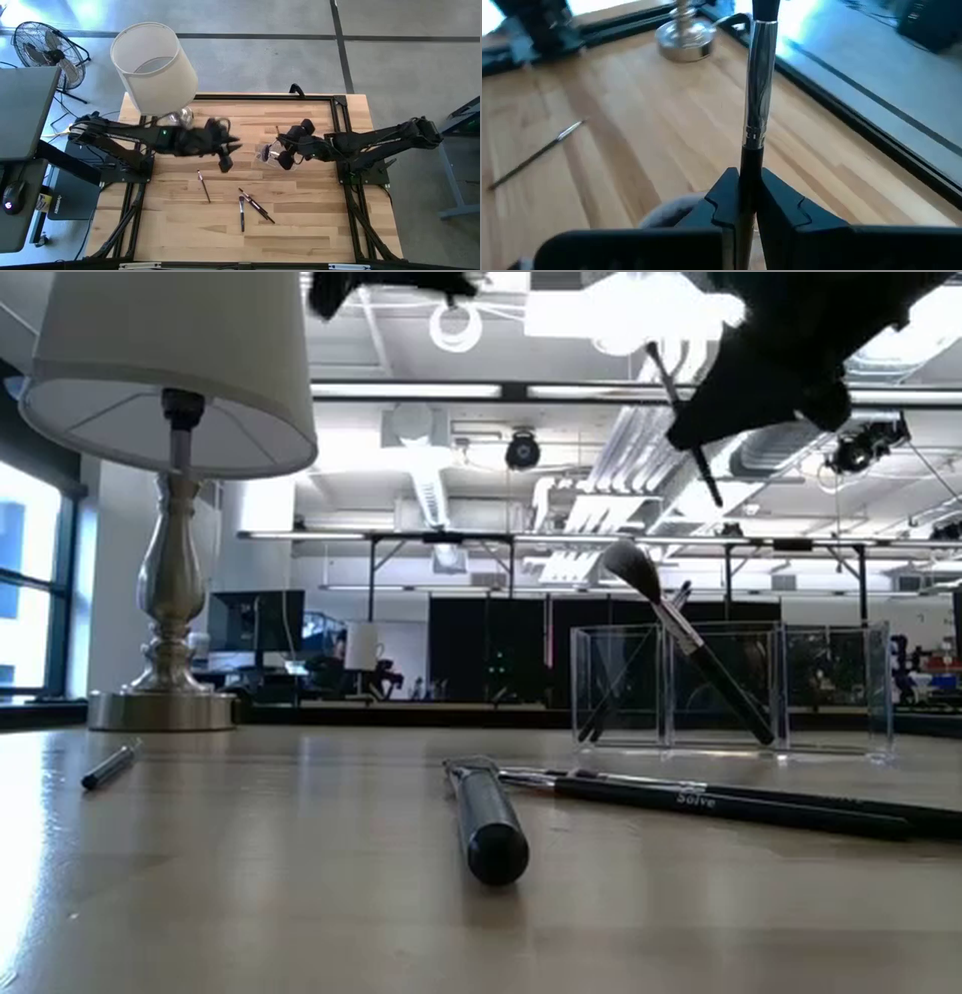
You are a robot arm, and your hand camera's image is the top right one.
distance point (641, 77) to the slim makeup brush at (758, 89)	45.3 cm
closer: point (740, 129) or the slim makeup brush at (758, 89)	the slim makeup brush at (758, 89)
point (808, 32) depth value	246.8 cm
